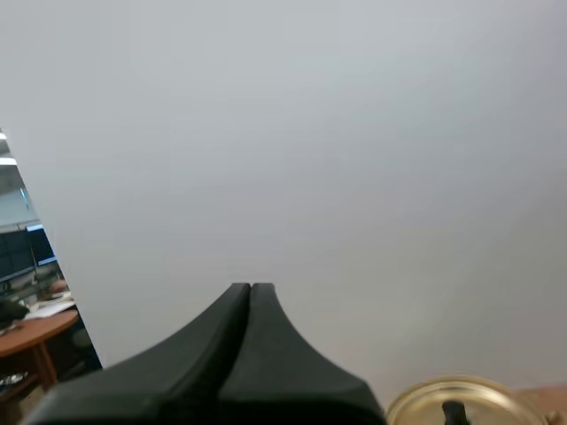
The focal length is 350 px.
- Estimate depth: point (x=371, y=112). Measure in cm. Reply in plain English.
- The depth of point (x=371, y=112) is 45.6 cm.
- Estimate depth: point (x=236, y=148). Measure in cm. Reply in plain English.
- The depth of point (x=236, y=148) is 48.3 cm.
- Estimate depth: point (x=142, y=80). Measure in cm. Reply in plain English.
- The depth of point (x=142, y=80) is 47.4 cm.
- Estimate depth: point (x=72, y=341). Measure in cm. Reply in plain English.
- The depth of point (x=72, y=341) is 214.1 cm.
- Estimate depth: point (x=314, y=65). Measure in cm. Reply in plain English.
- The depth of point (x=314, y=65) is 45.3 cm.
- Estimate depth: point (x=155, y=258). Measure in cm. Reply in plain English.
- The depth of point (x=155, y=258) is 53.2 cm.
